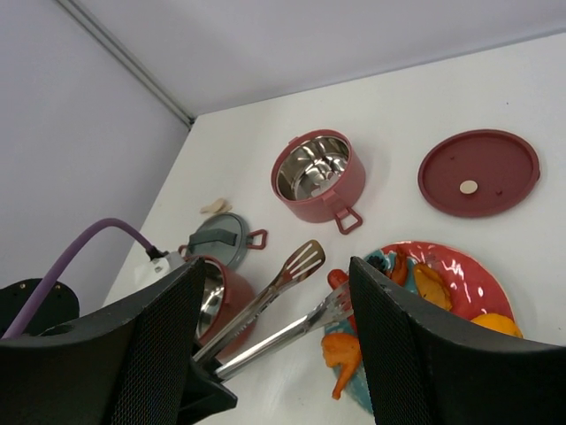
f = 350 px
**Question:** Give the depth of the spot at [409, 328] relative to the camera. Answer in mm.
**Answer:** 80 mm

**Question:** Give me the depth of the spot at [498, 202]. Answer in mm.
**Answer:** 435 mm

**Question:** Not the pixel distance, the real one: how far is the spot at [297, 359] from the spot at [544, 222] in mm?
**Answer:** 350 mm

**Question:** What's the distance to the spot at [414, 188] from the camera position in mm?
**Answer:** 512 mm

